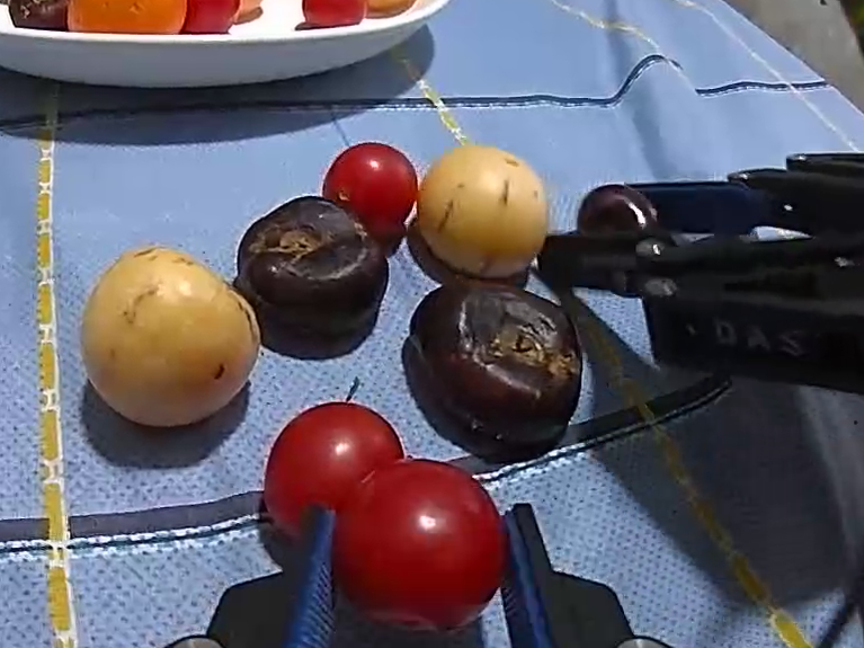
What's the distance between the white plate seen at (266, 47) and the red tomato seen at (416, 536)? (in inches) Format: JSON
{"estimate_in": 7.1}

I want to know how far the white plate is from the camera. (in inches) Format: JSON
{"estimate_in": 8.4}

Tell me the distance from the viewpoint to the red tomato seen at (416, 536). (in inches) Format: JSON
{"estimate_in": 4.1}

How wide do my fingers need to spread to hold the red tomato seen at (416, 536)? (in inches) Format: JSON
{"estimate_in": 1.1}

